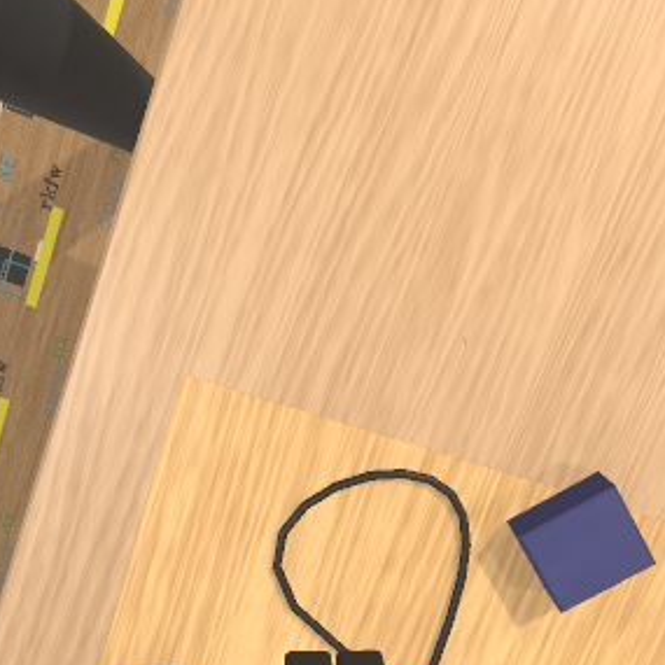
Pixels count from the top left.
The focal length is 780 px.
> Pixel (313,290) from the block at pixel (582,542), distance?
Best guess: 156 millimeters.
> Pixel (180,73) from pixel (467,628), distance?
Best guess: 272 millimeters.
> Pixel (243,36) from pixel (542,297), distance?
Best guess: 160 millimeters.
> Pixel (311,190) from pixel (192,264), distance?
Best guess: 58 millimeters.
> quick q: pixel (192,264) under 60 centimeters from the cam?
Yes
